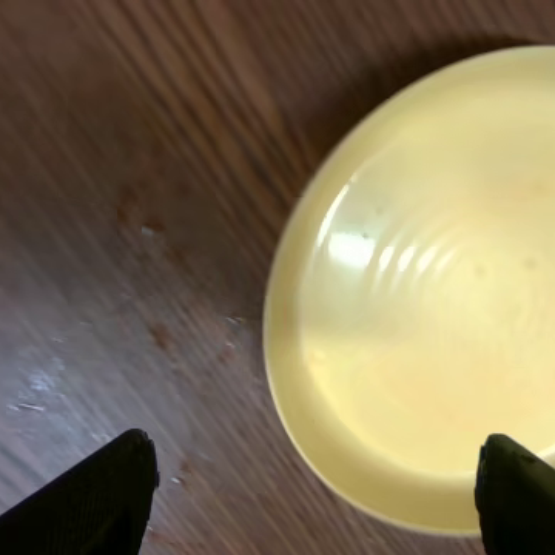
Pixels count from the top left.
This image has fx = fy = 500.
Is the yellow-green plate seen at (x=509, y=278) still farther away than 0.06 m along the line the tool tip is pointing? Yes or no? yes
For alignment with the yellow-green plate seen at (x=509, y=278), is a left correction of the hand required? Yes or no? no
